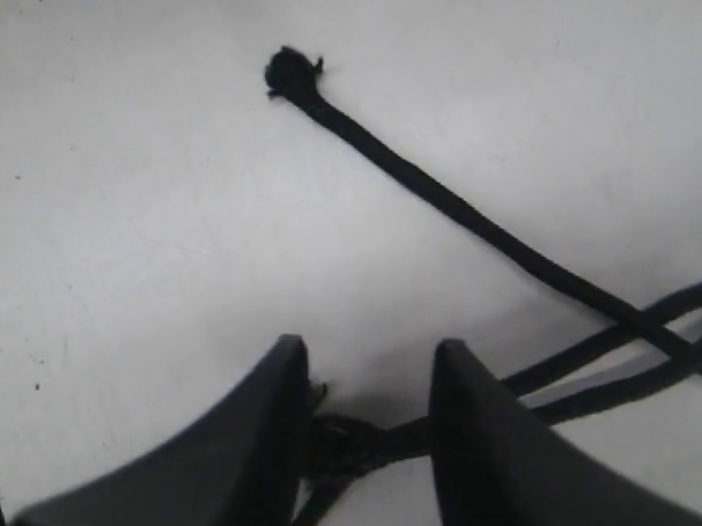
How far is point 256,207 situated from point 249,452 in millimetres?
119

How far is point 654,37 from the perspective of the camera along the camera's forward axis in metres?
0.181

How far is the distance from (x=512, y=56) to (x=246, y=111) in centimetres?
8.8

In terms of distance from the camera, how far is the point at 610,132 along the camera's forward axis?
182 millimetres

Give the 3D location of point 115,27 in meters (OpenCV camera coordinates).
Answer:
(-0.076, -0.076, 0.183)

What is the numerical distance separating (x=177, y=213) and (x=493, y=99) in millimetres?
108

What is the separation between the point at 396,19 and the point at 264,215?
0.077 m

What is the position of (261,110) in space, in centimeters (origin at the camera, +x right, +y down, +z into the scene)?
(-2.9, -5.0, 18.3)

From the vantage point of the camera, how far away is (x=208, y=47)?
0.183 m

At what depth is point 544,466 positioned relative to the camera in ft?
0.239

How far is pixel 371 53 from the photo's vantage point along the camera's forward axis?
7.18 inches

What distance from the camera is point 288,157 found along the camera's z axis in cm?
18.3

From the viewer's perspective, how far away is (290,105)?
183 millimetres

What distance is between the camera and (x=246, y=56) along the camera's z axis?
0.600ft

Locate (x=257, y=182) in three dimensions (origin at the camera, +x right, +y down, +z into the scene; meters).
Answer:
(-0.030, -0.026, 0.184)

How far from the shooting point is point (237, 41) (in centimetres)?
18.3

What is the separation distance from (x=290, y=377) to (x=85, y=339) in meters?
0.116

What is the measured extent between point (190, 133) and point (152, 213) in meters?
0.029
